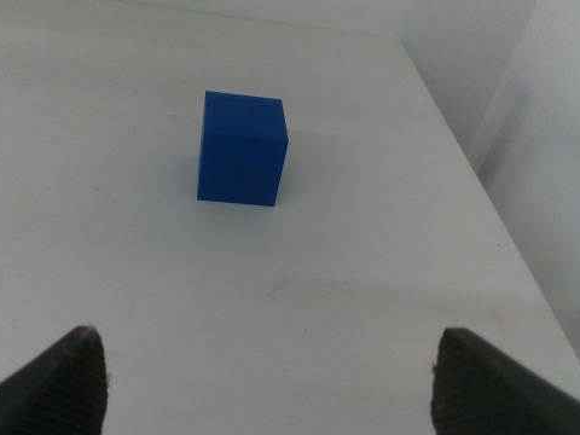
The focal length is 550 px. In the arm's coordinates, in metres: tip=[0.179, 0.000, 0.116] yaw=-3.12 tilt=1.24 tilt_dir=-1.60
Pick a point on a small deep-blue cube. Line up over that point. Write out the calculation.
Small deep-blue cube: at (242, 149)
Where the gripper would land: below the image
Error right in the image ≈ 0.005 m
Error up in the image ≈ 0.211 m
Image right, in the arm's axes = (cos(yaw), sin(yaw)) = (cos(-3.12), sin(-3.12)) = (-1.000, -0.022)
Image up, in the arm's axes = (-sin(yaw), cos(yaw)) = (0.022, -1.000)
Move = error right × image right + error up × image up = 0.005 × (-1.000, -0.022) + 0.211 × (0.022, -1.000) = (0.000, -0.211) m
New position = tip + move = (0.179, 0.000) + (0.000, -0.211) = (0.179, -0.211) m
Distance to move = √(0.000² + (-0.211)²) = 0.211 m
Lined up before the move (within 0.02 m)? 0.211 ≥ 0.02, so no
